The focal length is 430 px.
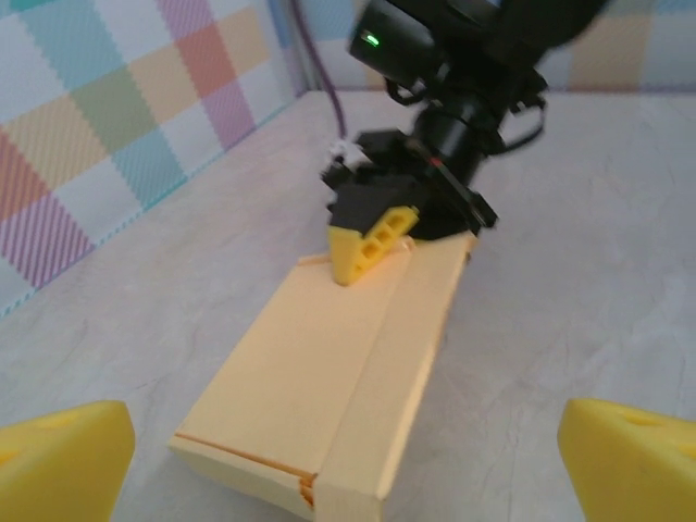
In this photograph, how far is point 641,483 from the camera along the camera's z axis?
0.07 metres

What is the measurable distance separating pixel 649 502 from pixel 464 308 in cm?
28.0

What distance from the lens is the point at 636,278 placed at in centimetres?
32.4

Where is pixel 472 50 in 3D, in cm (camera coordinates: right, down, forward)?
(8.7, -14.1, 28.2)

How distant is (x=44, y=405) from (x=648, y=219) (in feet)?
1.81

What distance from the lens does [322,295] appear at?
0.28 m

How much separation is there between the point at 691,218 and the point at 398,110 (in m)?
0.42

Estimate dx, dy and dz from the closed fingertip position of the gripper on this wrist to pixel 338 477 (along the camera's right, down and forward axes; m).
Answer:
(-0.002, 0.051, 0.077)

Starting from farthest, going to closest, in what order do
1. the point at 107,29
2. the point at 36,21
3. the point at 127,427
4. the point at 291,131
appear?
the point at 291,131 > the point at 107,29 > the point at 36,21 > the point at 127,427

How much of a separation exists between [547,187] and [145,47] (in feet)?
1.81

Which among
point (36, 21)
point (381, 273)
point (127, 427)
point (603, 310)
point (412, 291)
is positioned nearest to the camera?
point (127, 427)

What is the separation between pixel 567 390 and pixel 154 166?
0.60 m

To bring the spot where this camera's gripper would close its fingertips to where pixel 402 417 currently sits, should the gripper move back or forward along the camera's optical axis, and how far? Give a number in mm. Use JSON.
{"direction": "forward", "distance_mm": 83}

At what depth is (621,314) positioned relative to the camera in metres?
0.30

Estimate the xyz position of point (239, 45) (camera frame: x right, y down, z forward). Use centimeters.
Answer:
(-17.2, -36.6, 71.5)

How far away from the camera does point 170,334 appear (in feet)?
1.31

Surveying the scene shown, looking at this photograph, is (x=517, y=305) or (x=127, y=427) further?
(x=517, y=305)

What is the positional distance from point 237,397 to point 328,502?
0.09 meters

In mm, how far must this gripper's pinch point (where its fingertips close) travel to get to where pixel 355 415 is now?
103

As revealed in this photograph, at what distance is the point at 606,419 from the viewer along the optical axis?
78 millimetres

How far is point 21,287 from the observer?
20.52 inches

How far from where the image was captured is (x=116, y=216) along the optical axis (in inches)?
23.63

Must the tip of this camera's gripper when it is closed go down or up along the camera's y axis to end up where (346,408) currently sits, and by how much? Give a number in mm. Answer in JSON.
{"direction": "down", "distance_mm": 32}

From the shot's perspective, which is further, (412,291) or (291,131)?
(291,131)

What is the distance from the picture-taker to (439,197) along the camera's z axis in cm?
27.2

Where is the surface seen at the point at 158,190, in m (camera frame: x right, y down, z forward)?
(-0.278, -0.108, 0.644)

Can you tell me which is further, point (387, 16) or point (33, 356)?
point (33, 356)
